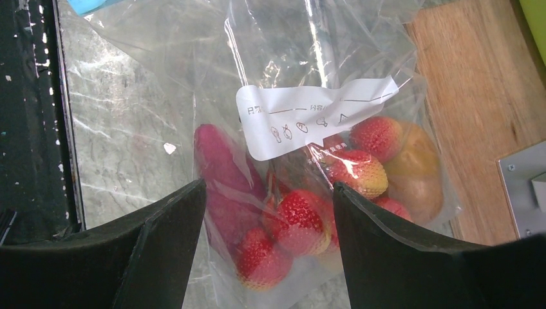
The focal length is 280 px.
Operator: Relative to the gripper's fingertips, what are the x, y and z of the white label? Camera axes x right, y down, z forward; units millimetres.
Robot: (13, -41, 21)
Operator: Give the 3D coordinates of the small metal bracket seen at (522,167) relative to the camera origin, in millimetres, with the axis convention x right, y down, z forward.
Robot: (261, 15, 295)
